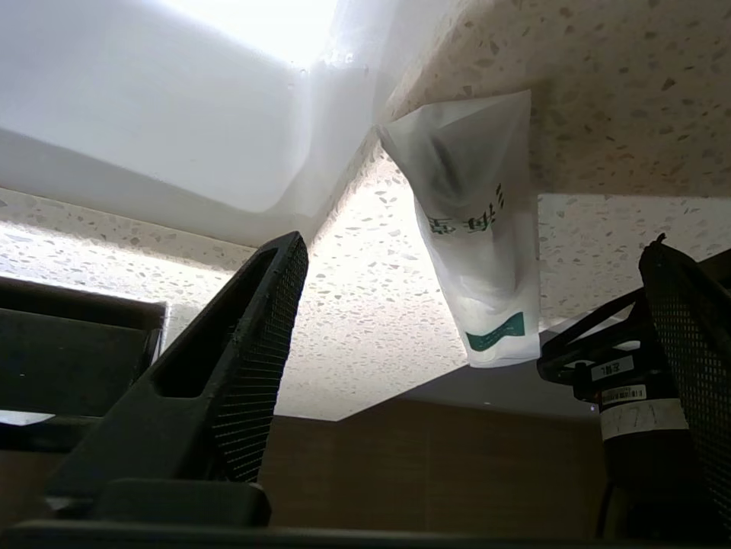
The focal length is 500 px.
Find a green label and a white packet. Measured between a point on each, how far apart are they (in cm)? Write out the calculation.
Green label: pixel (513, 326), depth: about 22.4 cm
White packet: pixel (455, 146), depth: about 11.1 cm
Difference across the image: about 5.9 cm
Depth difference = 22.4 - 11.1 = 11.3 cm
Total distance = sqrt(difference across the image^2 + depth difference^2) = sqrt(5.9^2 + 11.3^2) = 12.7 cm
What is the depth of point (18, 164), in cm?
18.7
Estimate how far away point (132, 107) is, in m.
0.211
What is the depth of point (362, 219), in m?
0.166
